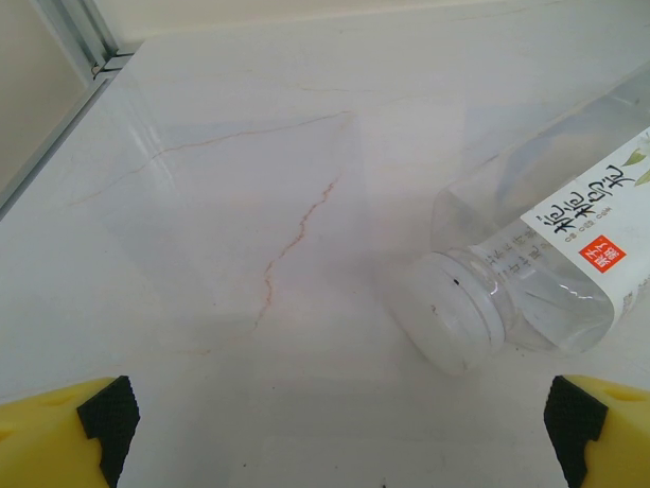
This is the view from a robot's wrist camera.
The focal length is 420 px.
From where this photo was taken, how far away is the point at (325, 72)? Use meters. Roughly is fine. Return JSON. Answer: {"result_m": 0.31}
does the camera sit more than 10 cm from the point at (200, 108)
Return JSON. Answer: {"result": true}
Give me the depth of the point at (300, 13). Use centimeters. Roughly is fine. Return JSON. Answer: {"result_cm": 40}
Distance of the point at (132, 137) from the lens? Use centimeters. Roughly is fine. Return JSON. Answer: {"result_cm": 30}
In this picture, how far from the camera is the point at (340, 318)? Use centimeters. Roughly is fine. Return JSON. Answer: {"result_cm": 18}
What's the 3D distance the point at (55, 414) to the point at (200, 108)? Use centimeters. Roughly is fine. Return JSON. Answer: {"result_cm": 27}
